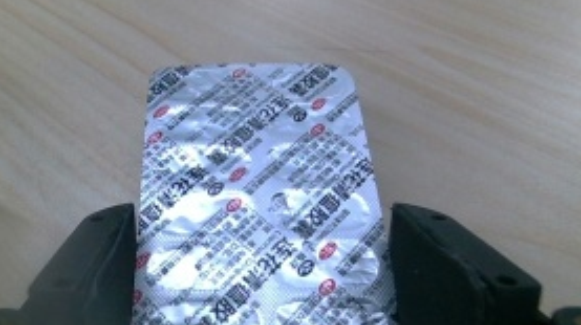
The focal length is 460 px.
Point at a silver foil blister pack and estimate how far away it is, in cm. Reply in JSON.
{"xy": [265, 307], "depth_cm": 8.9}
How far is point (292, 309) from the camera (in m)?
0.089
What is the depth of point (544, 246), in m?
0.134
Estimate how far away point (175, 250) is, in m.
0.095
